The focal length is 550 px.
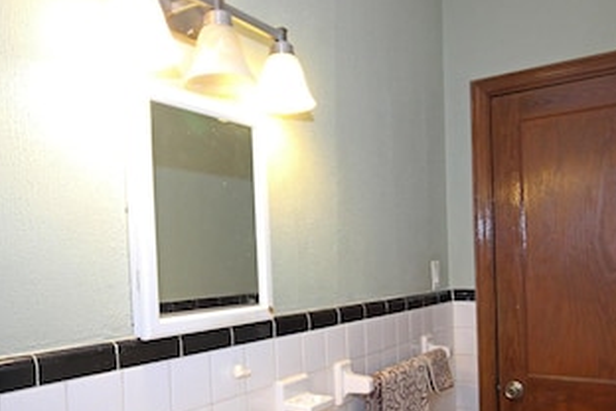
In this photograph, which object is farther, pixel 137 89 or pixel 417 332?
pixel 417 332

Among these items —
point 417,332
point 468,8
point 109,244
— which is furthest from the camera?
point 468,8

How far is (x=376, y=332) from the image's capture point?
1.69 metres

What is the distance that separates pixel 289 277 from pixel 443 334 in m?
0.98

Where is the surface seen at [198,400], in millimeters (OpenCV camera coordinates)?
(-231, 413, 1112)

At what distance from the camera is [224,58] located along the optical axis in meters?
1.15

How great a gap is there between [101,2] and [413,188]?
1262mm

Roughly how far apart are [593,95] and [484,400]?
1.21 meters

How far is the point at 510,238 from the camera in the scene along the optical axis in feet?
7.04

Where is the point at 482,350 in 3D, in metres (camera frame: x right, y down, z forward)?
(0.70, 0.59, 2.12)

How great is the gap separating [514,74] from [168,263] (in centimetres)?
165

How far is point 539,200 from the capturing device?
2.10 m

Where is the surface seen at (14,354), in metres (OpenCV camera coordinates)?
(-0.46, 0.24, 0.85)

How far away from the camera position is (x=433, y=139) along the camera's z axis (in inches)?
87.0

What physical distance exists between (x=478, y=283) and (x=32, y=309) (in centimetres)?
171

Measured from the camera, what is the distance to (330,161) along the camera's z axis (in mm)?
1615

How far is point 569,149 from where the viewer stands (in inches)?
81.5

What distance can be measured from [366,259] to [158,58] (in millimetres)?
922

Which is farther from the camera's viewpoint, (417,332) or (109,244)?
(417,332)

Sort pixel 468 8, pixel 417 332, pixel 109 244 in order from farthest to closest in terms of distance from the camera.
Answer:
pixel 468 8 > pixel 417 332 > pixel 109 244

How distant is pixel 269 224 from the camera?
1.36 meters

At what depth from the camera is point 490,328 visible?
2.13 metres
